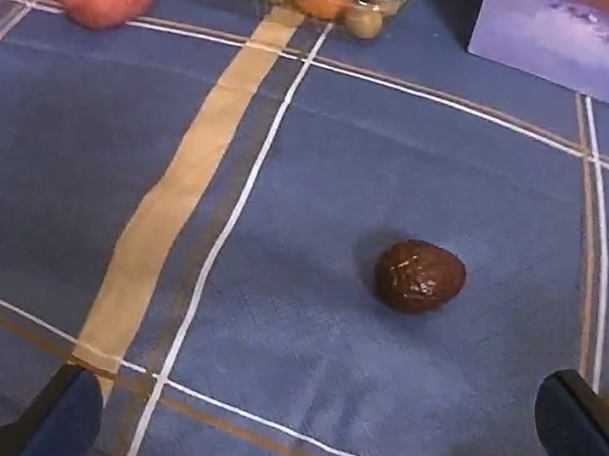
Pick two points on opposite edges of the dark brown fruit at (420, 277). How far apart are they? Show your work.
Actual size ≈ 3.3 cm
Edges: (420, 241), (420, 312)
Apparent size = 312 - 241 = 71 px
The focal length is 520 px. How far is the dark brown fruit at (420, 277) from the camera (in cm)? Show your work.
Distance from the camera = focal length × actual size / apparent size = 520 × 3.3 / 71 = 24.2 cm
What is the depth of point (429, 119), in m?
0.31
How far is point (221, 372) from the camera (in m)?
0.22
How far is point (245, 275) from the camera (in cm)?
24.5
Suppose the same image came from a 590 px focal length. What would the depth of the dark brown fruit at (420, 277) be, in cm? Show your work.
Distance from the camera = focal length × actual size / apparent size = 590 × 3.3 / 71 = 27.4 cm
